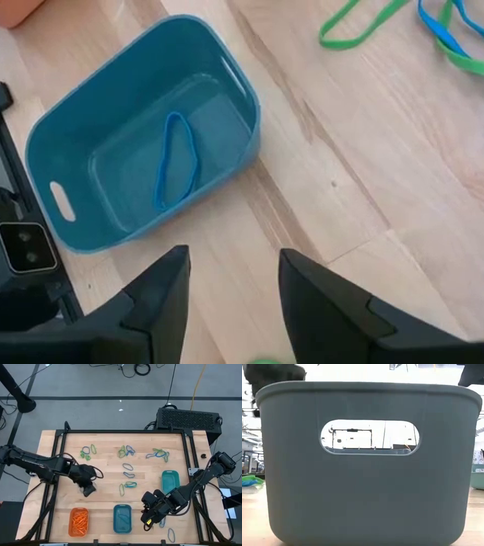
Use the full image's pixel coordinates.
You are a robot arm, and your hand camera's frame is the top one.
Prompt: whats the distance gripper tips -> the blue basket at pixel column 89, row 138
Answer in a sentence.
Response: It's 20.7cm.

